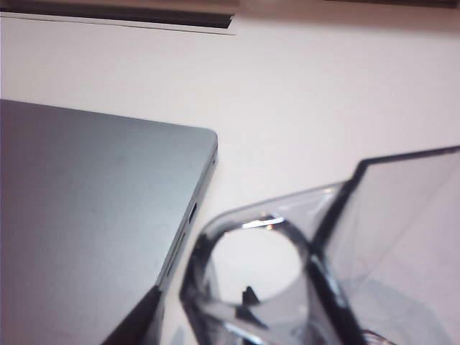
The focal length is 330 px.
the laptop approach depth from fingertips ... 8.5 cm.
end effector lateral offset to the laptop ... Left by 6.5 cm.
